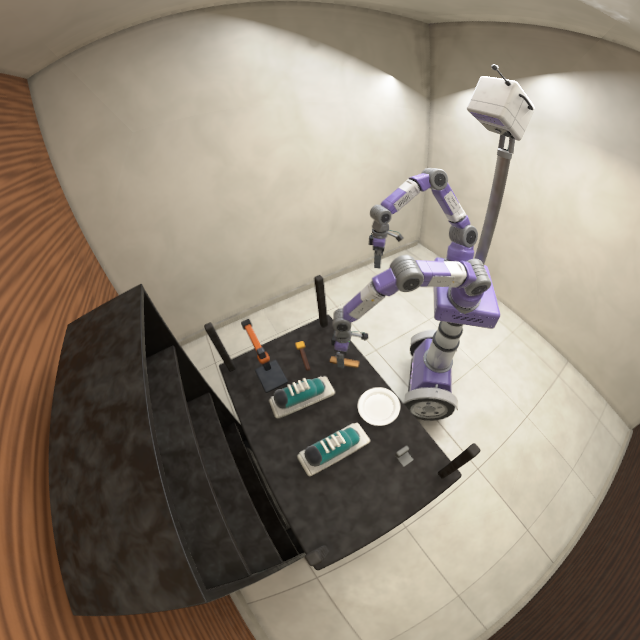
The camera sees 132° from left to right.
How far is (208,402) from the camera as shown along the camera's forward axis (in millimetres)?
1202

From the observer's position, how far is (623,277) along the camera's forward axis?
1115 mm

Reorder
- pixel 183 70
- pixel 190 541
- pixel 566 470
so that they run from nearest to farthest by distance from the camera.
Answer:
1. pixel 190 541
2. pixel 183 70
3. pixel 566 470

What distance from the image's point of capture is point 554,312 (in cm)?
184.0

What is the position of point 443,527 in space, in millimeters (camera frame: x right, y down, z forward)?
(732, 1230, 1207)

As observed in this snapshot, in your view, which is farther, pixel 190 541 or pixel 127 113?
pixel 127 113

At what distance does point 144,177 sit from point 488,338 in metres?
2.943

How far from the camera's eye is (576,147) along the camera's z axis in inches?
41.78

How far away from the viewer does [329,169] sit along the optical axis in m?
2.057

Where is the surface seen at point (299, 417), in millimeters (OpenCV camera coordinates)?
(-82, 388, 1056)

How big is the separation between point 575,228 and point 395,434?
2.034 m

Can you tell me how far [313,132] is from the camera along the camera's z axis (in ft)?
5.839

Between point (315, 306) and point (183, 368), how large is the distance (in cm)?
163.7

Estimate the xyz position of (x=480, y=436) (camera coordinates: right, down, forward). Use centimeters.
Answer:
(110.1, 79.9, 156.9)

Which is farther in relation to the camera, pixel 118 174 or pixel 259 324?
pixel 259 324

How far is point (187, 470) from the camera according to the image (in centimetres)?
64.1

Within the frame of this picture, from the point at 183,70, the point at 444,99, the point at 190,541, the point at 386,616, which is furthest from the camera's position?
the point at 444,99

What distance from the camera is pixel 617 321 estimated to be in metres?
1.252

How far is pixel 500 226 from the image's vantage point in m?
2.054

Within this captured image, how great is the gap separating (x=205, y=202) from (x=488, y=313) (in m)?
1.883

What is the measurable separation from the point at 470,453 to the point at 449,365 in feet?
3.366

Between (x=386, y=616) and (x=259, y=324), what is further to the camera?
(x=259, y=324)

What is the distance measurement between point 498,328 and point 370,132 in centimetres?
208.1
